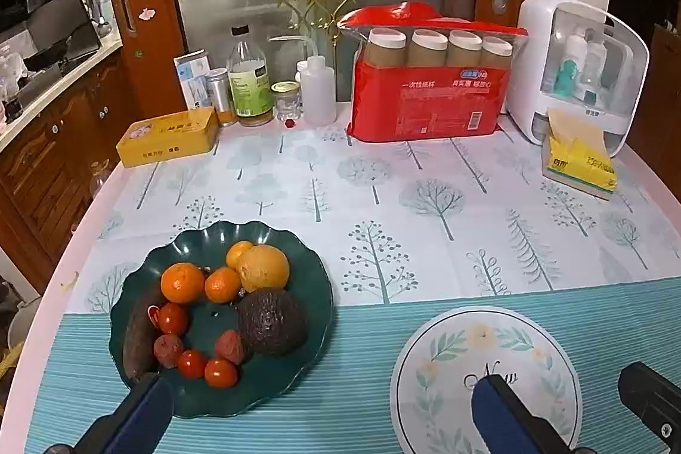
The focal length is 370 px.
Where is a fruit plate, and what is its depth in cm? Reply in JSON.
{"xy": [265, 375], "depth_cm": 32.4}
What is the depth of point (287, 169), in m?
0.546
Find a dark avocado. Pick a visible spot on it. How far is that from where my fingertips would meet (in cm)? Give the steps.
Where the fingertips would meet: at (317, 371), depth ≈ 13.1 cm
Dark avocado: at (272, 327), depth ≈ 30.8 cm
Forward = object depth - fingertip depth = 30.8 - 13.1 = 17.7 cm
Right of the fingertips ≈ -3.9 cm
Down from the fingertips ≈ 0.9 cm
Distance = √(forward² + right² + down²) = √(17.7² + (-3.9)² + 0.9²) = 18.1 cm
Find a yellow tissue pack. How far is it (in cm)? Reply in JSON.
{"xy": [576, 160], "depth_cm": 46.2}
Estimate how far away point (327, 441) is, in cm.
29.2
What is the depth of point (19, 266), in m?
1.012
